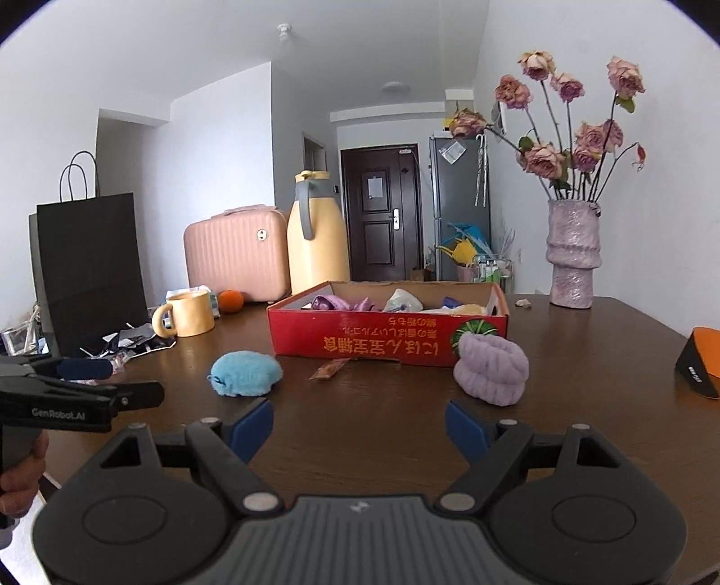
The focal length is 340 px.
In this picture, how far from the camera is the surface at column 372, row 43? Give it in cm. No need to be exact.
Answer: I'd estimate 229 centimetres.
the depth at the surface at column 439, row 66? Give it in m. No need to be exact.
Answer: Somewhere near 2.69 metres.
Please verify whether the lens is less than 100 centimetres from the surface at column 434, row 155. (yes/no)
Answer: no
